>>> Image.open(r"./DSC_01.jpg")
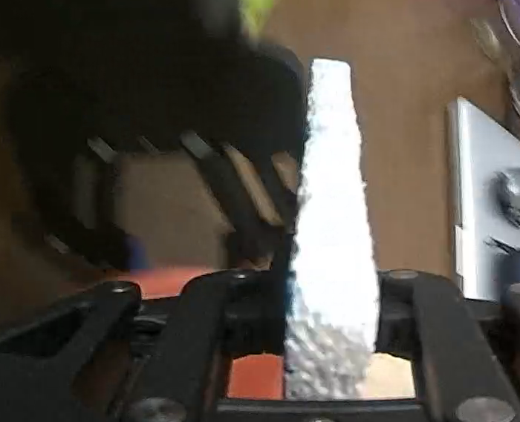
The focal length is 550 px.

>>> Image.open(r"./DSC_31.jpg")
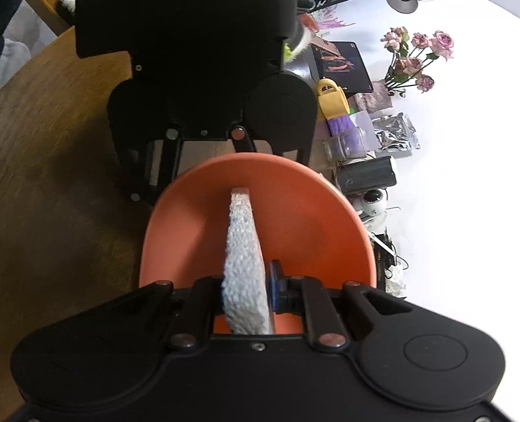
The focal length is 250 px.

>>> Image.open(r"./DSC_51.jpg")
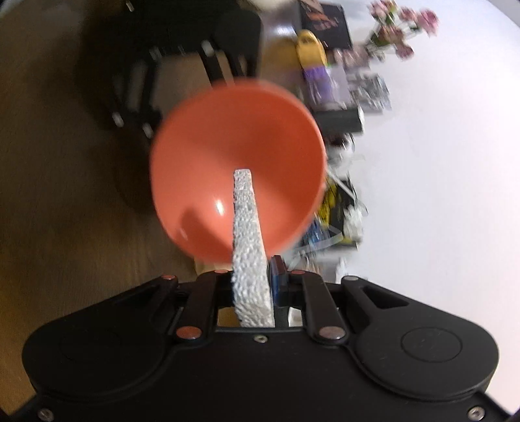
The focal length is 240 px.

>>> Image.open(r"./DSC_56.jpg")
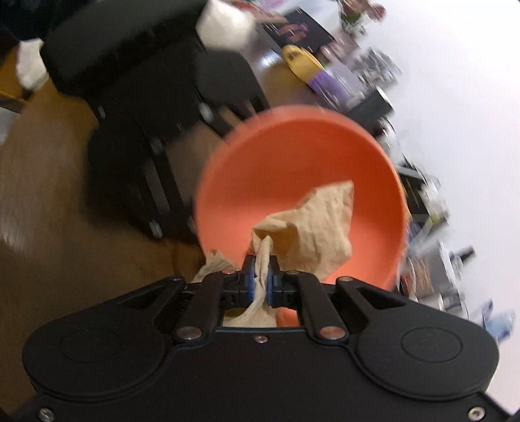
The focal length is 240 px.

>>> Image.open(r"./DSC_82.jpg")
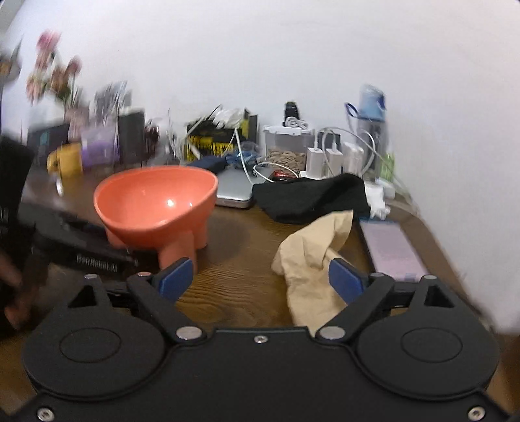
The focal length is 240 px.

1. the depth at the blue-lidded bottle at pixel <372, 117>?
21.9 inches
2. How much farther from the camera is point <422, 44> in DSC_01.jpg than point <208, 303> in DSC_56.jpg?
18.7 inches
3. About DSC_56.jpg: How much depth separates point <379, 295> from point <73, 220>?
1.5 inches
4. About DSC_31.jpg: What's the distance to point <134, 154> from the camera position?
5.1 inches
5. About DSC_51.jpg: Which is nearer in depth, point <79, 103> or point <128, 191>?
point <79, 103>
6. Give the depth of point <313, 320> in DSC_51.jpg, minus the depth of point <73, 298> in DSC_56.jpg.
-1.3 inches
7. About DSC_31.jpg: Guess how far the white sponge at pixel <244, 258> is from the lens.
3.7 inches
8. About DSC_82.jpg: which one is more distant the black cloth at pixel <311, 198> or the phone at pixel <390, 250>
the black cloth
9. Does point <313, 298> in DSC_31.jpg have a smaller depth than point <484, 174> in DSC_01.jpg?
yes
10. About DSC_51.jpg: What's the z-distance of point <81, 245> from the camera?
5.1 inches
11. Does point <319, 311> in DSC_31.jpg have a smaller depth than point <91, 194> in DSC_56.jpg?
yes
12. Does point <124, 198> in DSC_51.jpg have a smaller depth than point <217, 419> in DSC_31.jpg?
no
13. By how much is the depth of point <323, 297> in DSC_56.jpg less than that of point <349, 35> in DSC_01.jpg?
15.3 inches
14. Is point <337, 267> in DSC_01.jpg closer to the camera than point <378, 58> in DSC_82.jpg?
yes
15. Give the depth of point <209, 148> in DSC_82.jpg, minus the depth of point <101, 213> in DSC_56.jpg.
19.8 inches
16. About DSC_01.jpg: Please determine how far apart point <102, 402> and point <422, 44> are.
21.7 inches
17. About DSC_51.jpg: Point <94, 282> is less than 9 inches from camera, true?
yes
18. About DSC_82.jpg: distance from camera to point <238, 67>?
24.8 inches
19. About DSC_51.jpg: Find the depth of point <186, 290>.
3.4 inches
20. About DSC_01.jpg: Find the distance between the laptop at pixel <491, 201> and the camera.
20.3 inches
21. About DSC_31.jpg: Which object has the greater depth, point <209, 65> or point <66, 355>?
point <209, 65>
